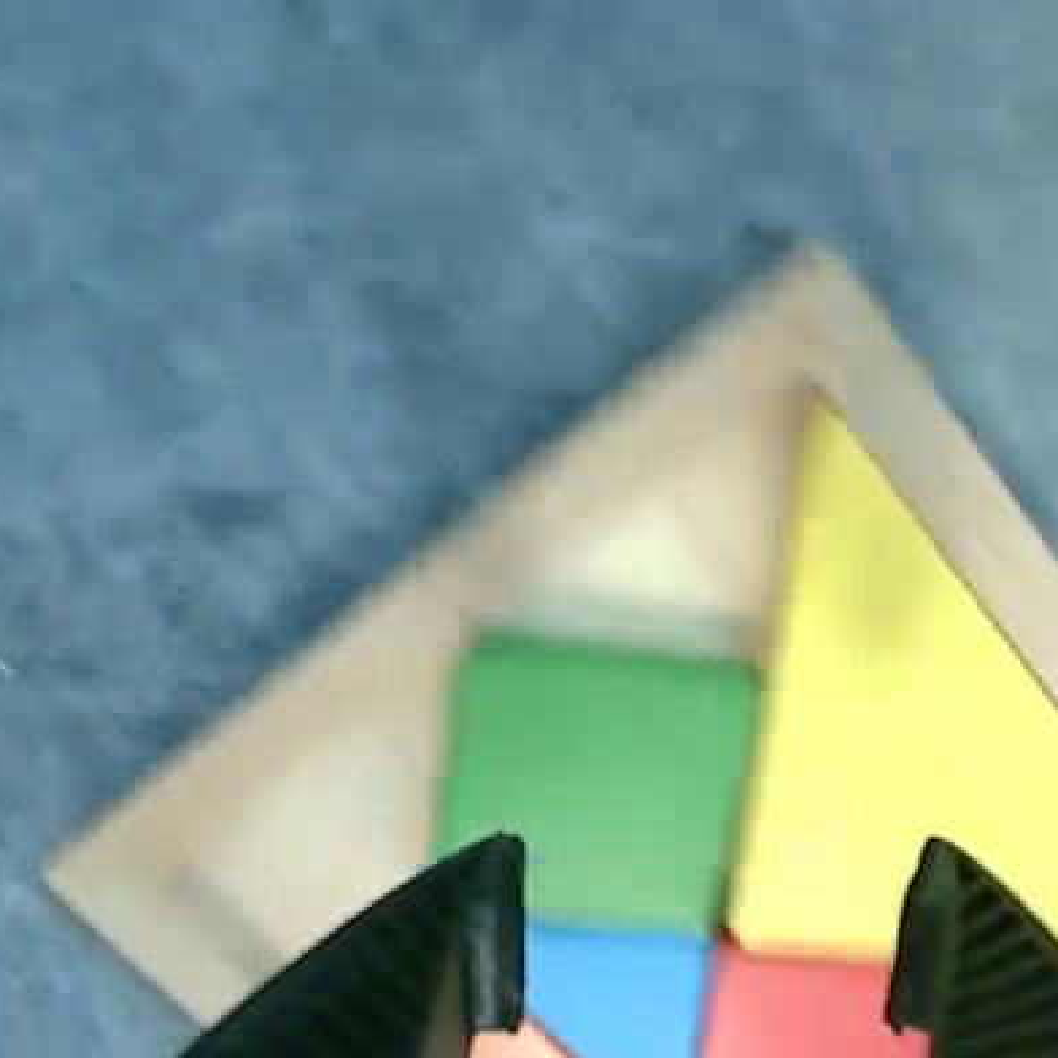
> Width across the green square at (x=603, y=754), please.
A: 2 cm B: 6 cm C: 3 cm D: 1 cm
C
